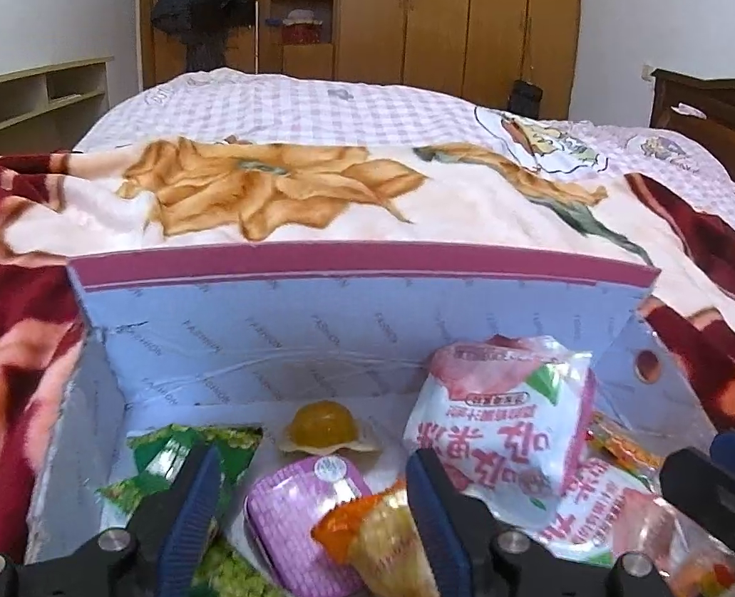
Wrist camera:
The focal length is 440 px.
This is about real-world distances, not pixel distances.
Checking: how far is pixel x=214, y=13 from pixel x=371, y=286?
306.5cm
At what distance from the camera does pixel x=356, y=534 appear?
12.2cm
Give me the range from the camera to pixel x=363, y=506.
13.0cm
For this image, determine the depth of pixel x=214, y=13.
234.7cm
